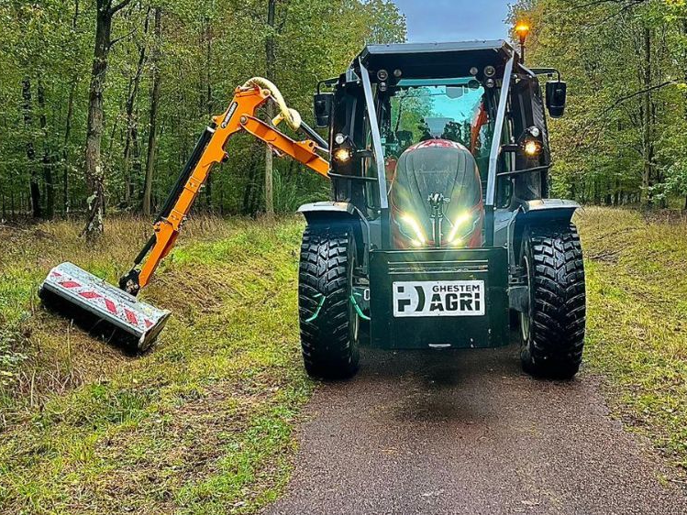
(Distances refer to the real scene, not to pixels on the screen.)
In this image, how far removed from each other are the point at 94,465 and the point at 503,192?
390cm

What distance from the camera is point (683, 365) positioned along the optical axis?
197 inches

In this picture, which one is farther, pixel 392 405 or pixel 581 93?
pixel 581 93

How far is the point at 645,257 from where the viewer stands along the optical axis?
11063mm

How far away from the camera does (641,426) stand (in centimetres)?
388

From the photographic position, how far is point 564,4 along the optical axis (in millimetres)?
12515

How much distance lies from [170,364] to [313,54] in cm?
1460

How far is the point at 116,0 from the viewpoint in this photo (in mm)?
12722

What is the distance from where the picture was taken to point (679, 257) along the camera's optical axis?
1007cm

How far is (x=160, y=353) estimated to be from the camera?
21.3 feet

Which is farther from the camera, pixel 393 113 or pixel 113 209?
pixel 113 209

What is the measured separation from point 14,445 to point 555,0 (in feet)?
40.7

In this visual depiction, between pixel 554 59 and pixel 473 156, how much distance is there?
20.6m

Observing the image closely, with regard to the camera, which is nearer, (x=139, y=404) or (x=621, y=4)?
(x=139, y=404)

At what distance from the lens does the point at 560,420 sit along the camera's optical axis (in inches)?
159

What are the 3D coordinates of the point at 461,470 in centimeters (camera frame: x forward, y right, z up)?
(340, 63, -114)

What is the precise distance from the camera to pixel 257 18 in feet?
60.7

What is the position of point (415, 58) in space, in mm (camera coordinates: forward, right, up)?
(5369, 608, 1668)

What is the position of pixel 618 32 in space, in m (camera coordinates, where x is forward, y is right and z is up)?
(19.11, 8.37, 6.85)

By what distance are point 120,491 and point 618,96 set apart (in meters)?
17.6

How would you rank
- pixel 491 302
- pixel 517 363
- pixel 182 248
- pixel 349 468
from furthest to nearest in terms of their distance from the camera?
pixel 182 248 → pixel 517 363 → pixel 491 302 → pixel 349 468

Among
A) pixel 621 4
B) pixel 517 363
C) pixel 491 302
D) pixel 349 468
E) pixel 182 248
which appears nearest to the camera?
pixel 349 468

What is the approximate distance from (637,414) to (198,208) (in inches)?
877
